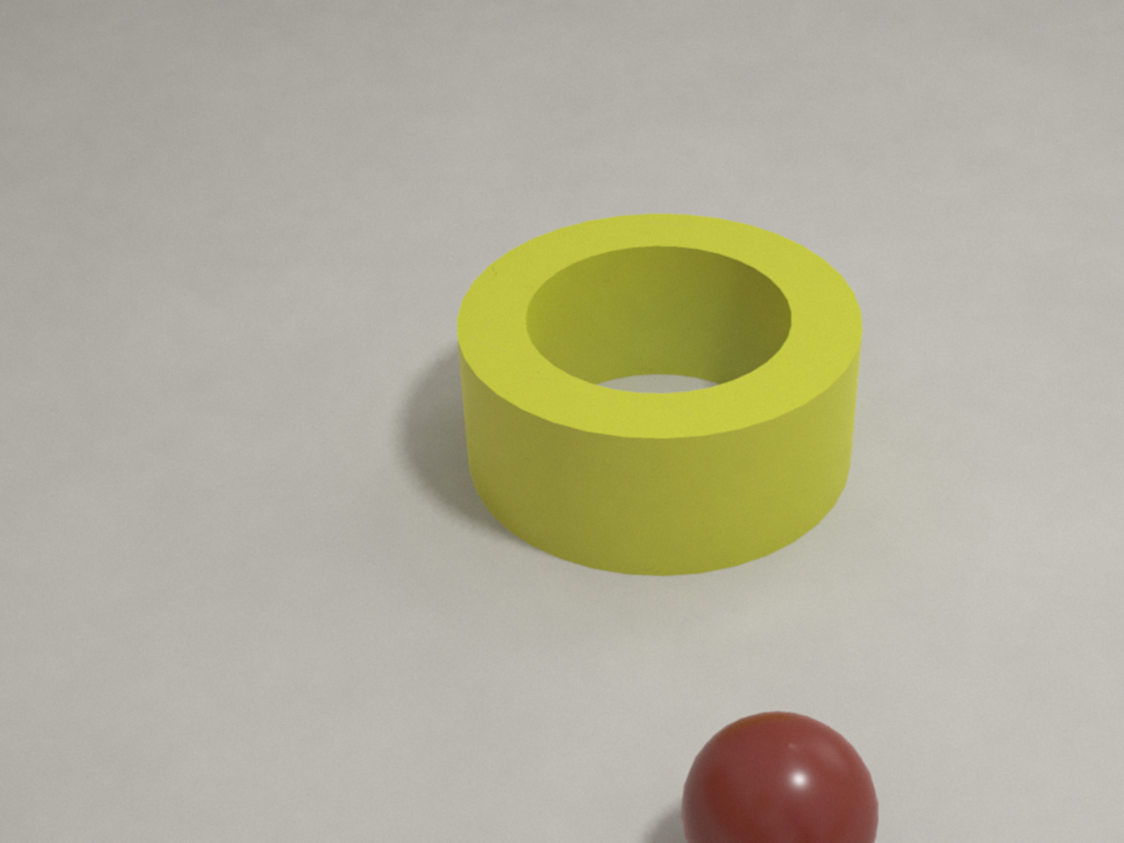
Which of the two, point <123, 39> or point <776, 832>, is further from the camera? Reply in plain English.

That would be point <123, 39>.

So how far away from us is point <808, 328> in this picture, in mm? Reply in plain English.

Around 464 mm.

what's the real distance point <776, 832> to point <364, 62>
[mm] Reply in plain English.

Somewhere around 475 mm.

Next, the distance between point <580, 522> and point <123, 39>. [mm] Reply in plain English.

Approximately 421 mm.

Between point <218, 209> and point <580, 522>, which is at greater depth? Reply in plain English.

Point <218, 209> is farther.

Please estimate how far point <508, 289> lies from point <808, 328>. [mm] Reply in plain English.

I'd say 89 mm.

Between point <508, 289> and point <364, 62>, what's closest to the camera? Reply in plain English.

Looks like point <508, 289>.

